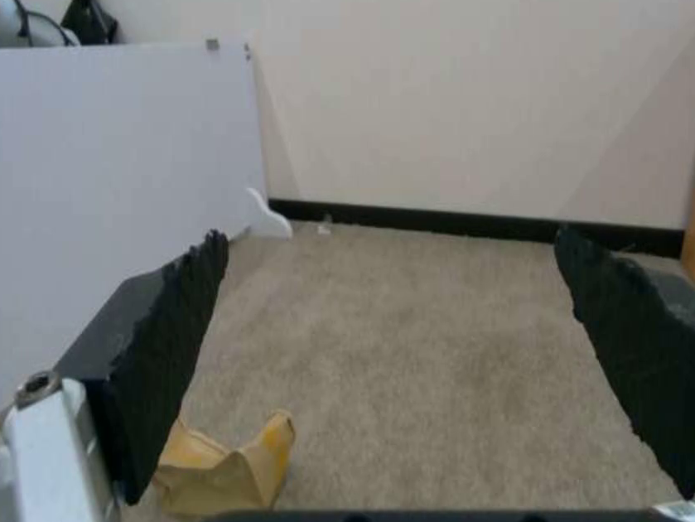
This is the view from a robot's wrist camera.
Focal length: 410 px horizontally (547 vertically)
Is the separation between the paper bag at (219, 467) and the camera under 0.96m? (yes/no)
Yes.
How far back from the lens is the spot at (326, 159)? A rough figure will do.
The spot at (326, 159) sits about 1.17m away.
